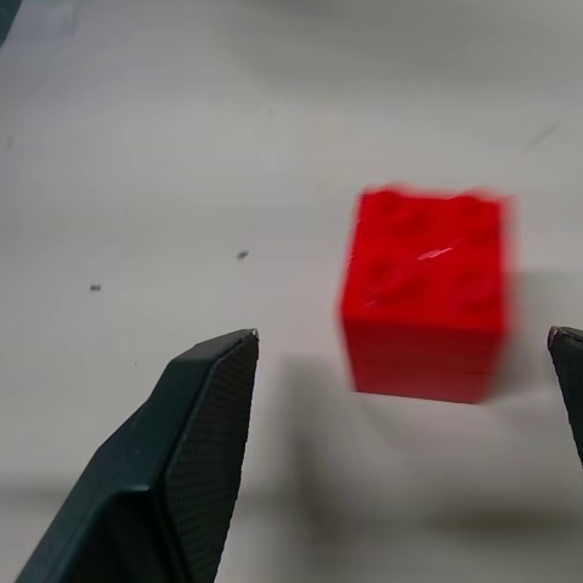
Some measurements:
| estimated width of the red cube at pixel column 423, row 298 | 2.7 centimeters |
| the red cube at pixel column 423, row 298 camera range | 8.4 centimeters |
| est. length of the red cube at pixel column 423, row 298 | 4.2 centimeters |
